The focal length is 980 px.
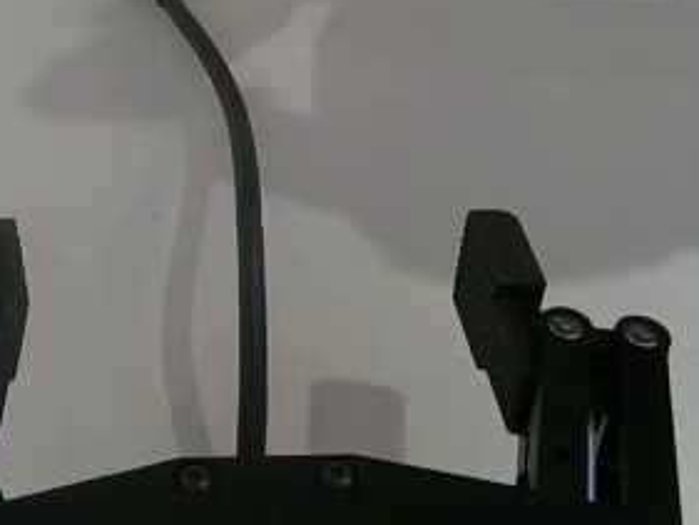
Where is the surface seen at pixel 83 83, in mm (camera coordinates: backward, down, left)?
(-253, -48, 71)

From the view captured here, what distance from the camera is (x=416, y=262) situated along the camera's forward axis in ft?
0.740

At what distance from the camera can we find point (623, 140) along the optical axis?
239 mm

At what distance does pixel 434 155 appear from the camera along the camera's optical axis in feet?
0.782

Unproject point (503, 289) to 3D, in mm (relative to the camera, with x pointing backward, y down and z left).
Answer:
(-160, 4, -24)

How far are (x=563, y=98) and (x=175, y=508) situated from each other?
16.3 centimetres

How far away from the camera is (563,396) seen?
14.6 cm

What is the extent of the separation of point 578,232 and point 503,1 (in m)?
0.069

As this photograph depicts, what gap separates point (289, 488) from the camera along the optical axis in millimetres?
121

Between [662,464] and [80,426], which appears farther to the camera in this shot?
[80,426]

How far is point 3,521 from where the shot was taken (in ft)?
0.365

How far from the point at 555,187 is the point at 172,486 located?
141mm

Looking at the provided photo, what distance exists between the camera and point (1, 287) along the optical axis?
14.8 centimetres

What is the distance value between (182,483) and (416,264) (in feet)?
0.374

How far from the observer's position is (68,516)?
0.372ft

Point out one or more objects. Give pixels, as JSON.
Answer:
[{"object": "data cable", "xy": [237, 162]}]

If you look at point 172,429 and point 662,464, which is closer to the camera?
point 662,464
